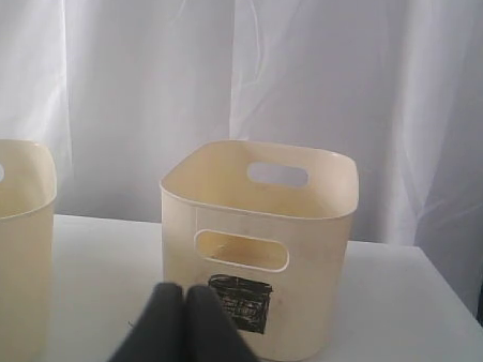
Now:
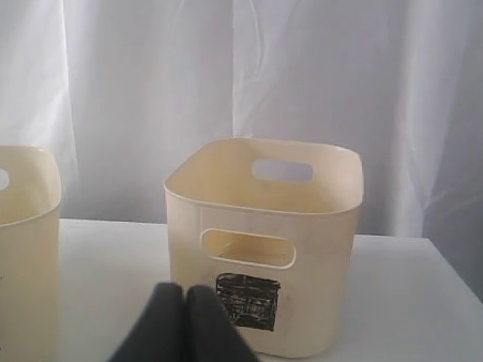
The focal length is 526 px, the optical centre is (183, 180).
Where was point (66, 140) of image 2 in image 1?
[63, 136]
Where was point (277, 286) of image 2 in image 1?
[270, 289]
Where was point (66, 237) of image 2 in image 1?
[60, 233]
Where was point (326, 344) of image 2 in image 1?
[315, 348]
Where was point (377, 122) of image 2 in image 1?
[374, 129]
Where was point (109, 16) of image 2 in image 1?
[111, 13]
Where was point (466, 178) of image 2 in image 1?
[460, 188]
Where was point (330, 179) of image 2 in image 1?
[325, 184]
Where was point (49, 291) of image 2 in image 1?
[41, 287]
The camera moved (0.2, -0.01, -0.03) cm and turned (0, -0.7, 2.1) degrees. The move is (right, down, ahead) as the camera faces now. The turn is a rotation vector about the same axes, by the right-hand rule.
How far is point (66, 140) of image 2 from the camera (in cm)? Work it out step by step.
Same point in image 1: (63, 136)
Lens distortion: small
With the camera's turn undone = (63, 136) rotated by (0, 0.7, -2.1) degrees = (68, 140)
Disparity in x = 68 - 66 = 2 px, too small to triangulate
Depth ≈ 68.3 cm
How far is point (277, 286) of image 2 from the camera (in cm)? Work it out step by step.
Same point in image 1: (270, 289)
Lens distortion: small
With the camera's turn undone = (270, 289) rotated by (0, 0.7, -2.1) degrees = (281, 286)
Disparity in x = 281 - 277 = 4 px, too small to triangulate
Depth ≈ 38.2 cm
